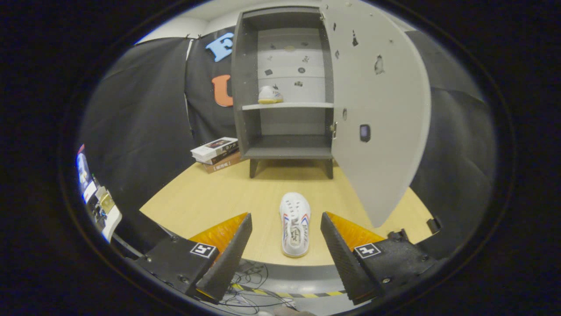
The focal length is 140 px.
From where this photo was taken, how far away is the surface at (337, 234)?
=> 9.3 cm
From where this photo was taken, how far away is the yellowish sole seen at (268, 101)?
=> 44.1 cm
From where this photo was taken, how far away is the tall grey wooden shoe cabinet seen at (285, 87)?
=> 55.7 cm
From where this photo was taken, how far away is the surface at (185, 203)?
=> 38.7 cm
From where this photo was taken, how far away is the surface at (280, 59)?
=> 48.1 cm
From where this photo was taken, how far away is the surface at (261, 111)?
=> 64.1 cm
